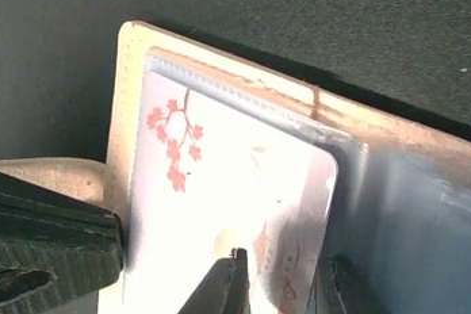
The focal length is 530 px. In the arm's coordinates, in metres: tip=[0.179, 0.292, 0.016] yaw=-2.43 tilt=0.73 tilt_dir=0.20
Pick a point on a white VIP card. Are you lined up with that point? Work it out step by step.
White VIP card: pixel (219, 183)
Where the gripper would land if lowered vertically: (299, 274)
Offset right in the image ≈ -0.020 m
Offset up in the image ≈ 0.015 m
Image right, in the arm's axes = (cos(yaw), sin(yaw)) = (cos(-2.43), sin(-2.43)) = (-0.757, -0.653)
Image up, in the arm's axes = (-sin(yaw), cos(yaw)) = (0.653, -0.757)
Move = offset right × image right + offset up × image up = -0.020 × (-0.757, -0.653) + 0.015 × (0.653, -0.757) = (0.025, 0.002) m
Target = tip + move = (0.179, 0.292) + (0.025, 0.002) = (0.204, 0.294) m
Distance to move = √(0.025² + 0.002²) = 0.025 m
Lined up (within 0.02 m)? 0.025 ≥ 0.02, so no
